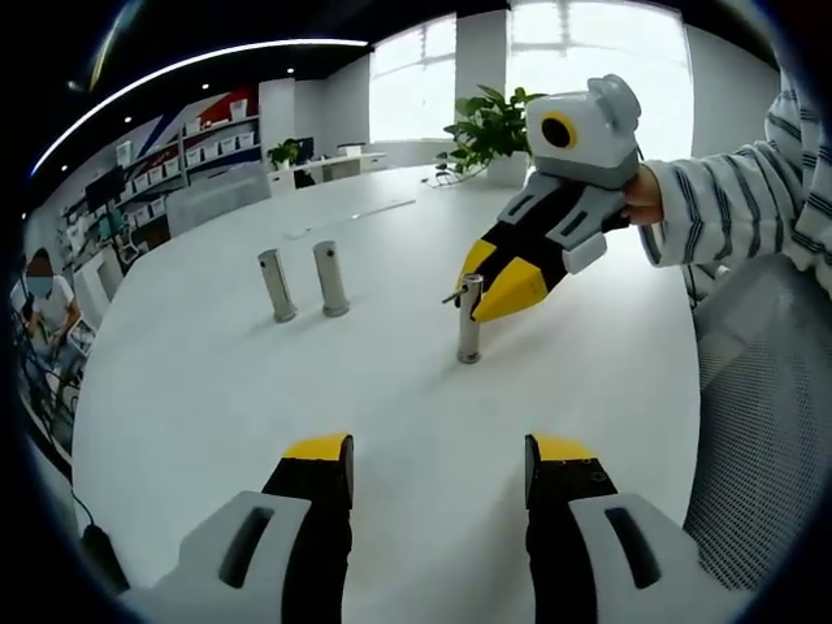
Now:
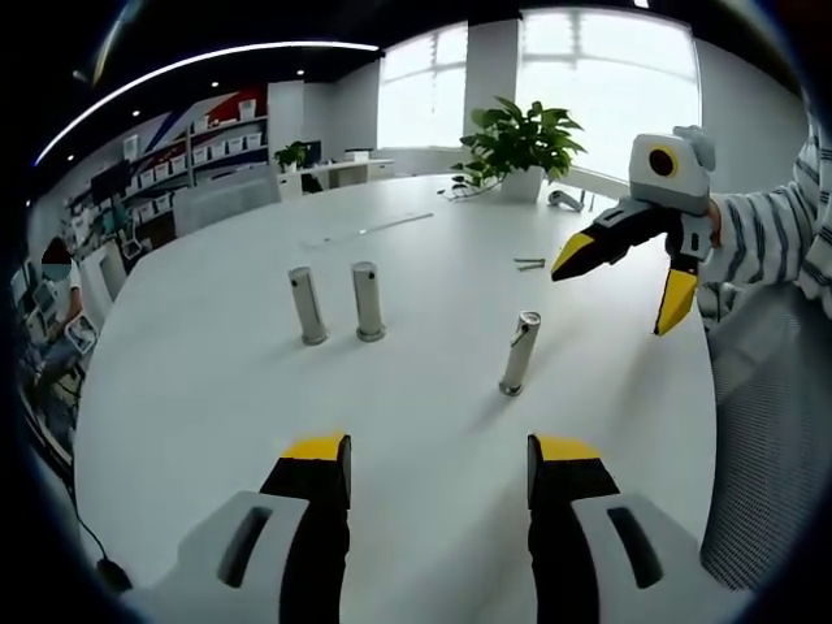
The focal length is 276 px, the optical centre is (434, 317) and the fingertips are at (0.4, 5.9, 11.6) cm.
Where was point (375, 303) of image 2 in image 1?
[338, 280]
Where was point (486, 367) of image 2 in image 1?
[445, 337]
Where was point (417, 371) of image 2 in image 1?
[376, 341]
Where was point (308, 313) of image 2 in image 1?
[278, 293]
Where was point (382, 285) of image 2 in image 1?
[343, 263]
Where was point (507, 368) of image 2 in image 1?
[463, 336]
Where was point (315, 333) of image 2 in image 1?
[284, 311]
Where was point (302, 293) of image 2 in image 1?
[270, 273]
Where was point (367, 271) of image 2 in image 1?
[326, 249]
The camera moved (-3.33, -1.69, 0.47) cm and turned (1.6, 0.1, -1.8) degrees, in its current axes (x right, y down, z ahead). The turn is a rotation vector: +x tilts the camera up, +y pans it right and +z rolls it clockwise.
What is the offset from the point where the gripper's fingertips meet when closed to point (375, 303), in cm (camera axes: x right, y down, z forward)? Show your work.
In image 1: (338, 280)
Lens distortion: too large to triangulate
Depth ~ 21.6 cm
Right of the camera = (x - centre x) * depth / focal length = (375 - 434) * 21.6 / 276 = -4.6 cm
Down from the camera = (y - centre y) * depth / focal length = (303 - 317) * 21.6 / 276 = -1.1 cm
Offset = (right, down, depth) - fingertips = (-4.6, -1.1, 21.6) - (0.4, 5.9, 11.6) = (-5.0, -7.0, 10.0) cm
Between the fingers? no
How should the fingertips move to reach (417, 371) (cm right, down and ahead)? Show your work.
In image 1: (376, 341)
Lens distortion: small
With the camera's turn undone = (376, 341) rotated by (-1.6, -0.1, 1.8) degrees = (374, 347)
Disparity in x = 374 - 417 = -43 px
Pixels from centre = 374 - 434 = -60 px
Depth = (focal length * move right - pixels from centre * move ahead) / disparity = (276 * (-3.33) - (-60) * 0.47) / (-43) = (-919.08 - (-28.2)) / (-43) = -890.88 / (-43) = 20.7 cm
Right of the camera = (x - centre x) * depth / focal length = (417 - 434) * 20.7 / 276 = -1.3 cm
Down from the camera = (y - centre y) * depth / focal length = (371 - 317) * 20.7 / 276 = 4.0 cm
Offset = (right, down, depth) - fingertips = (-1.3, 4.0, 20.7) - (0.4, 5.9, 11.6) = (-1.7, -1.9, 9.1) cm
Between the fingers? no
